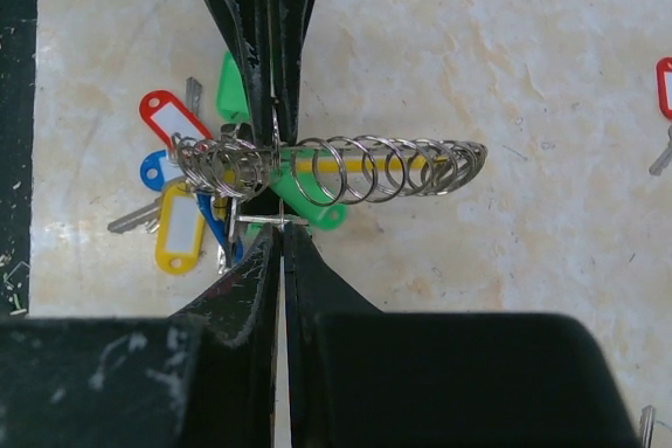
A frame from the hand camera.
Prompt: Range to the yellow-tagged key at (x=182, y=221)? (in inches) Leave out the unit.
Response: 9.5

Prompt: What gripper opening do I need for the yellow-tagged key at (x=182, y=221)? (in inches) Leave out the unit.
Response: 0.9

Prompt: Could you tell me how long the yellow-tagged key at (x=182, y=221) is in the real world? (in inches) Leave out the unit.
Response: 1.7

